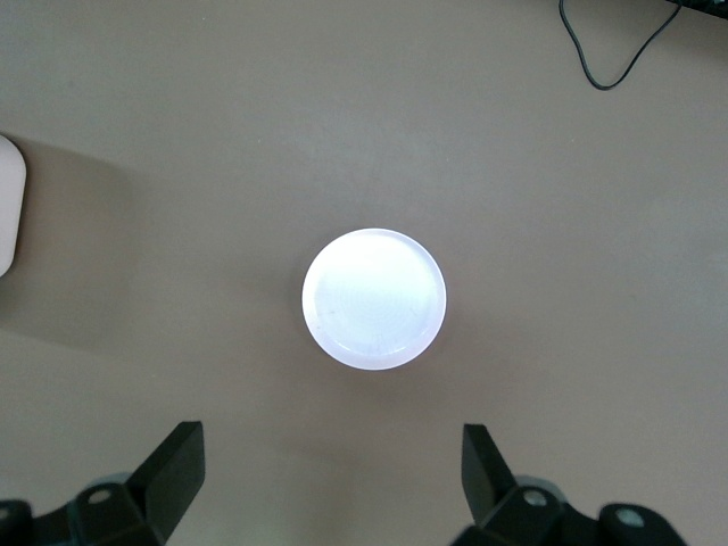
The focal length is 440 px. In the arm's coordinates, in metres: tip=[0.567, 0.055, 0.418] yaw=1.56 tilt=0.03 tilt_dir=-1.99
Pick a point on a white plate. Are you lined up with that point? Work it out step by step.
White plate: pixel (372, 298)
Spot straight below the gripper: (363, 287)
Error right in the image ≈ 0.011 m
Error up in the image ≈ -0.015 m
Image right, in the arm's axes = (cos(yaw), sin(yaw)) = (cos(1.56), sin(1.56)) = (0.011, 1.000)
Image up, in the arm's axes = (-sin(yaw), cos(yaw)) = (-1.000, 0.011)
Move = error right * image right + error up * image up = 0.011 * (0.011, 1.000) + (-0.015) * (-1.000, 0.011) = (0.015, 0.011) m
New position = tip + move = (0.567, 0.055) + (0.015, 0.011) = (0.582, 0.066) m
Length of the move = sqrt(0.015^2 + 0.011^2) = 0.019 m
Lined up (within 0.02 m)? 0.019 < 0.02, so yes
